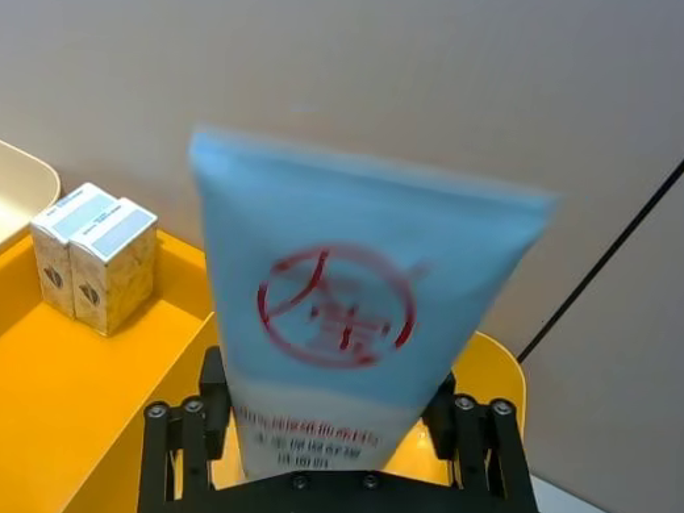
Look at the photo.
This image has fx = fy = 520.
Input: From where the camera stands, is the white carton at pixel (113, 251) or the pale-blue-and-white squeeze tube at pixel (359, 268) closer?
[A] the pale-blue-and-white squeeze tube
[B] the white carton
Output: A
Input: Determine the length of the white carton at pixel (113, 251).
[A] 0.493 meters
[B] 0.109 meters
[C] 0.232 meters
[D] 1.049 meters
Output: B
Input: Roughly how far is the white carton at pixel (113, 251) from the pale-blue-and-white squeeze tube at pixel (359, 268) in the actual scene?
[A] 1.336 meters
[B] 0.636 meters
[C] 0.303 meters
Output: C
